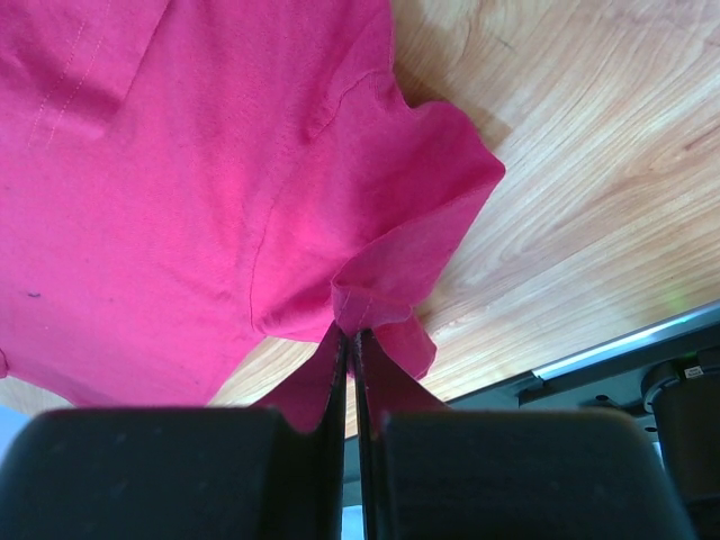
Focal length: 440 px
* **the spot at 147,126 compared to the spot at 402,108, nearer:** The spot at 402,108.
* **the spot at 712,261 vs the spot at 683,129 closest:** The spot at 683,129.
* **depth reading for the spot at 227,307:** 29.0 centimeters.
* **the spot at 150,145 z-depth:** 20.1 centimeters.
